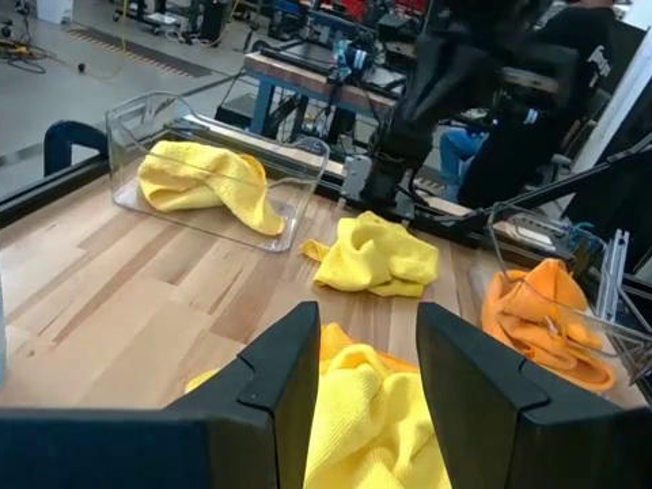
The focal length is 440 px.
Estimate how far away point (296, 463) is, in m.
0.08
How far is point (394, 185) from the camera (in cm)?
71.2
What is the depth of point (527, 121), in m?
1.59
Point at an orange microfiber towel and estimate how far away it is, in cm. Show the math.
Location: (534, 300)
Opposite edges: (493, 280), (601, 343)
Size in pixels = √((601 - 493)² + (343 - 280)²) = 125 px
Physical size ≈ 13.4 cm
Distance = focal length × physical size / size in pixels = 440 × 13.4 / 125 = 47.2 cm
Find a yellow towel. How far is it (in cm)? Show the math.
Location: (196, 175)
Opposite edges: (139, 168), (266, 196)
Size in pixels = √((266 - 139)² + (196 - 168)²) = 130 px
Physical size ≈ 14.8 cm
Distance = focal length × physical size / size in pixels = 440 × 14.8 / 130 = 50.1 cm
